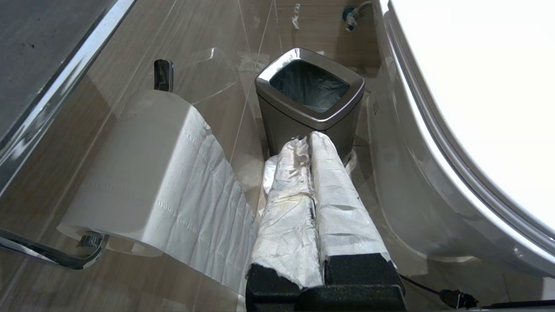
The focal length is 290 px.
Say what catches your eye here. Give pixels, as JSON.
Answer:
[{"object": "wall-mounted paper roll", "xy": [140, 174]}]

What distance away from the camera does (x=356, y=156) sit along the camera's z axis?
927 mm

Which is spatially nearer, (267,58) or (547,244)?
(547,244)

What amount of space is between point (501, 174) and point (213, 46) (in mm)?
432

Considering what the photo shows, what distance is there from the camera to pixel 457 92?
0.392 metres

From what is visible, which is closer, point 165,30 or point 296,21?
point 165,30

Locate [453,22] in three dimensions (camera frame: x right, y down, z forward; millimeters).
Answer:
(301, -229, 491)

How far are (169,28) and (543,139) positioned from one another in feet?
1.525

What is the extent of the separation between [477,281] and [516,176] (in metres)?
0.472

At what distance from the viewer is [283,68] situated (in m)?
0.721

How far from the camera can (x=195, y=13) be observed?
15.86 inches

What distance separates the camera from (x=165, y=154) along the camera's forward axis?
186mm

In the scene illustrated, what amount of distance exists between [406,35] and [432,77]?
106mm

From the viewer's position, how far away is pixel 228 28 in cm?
52.2

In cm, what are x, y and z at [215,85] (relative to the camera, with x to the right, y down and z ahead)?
(-10.3, -11.8, 48.4)

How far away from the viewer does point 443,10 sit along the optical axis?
0.523m

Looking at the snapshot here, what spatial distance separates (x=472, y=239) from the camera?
0.396 m
